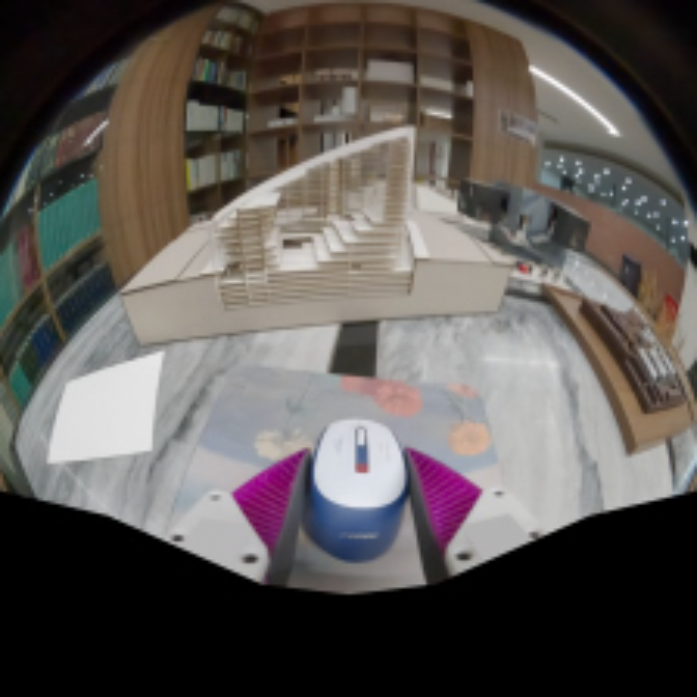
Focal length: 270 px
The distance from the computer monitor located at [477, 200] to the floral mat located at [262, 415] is 63 cm.
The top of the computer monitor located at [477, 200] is 19 cm above the work surface.
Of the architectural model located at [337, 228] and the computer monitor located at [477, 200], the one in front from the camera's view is the architectural model.
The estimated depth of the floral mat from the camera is 23 cm.
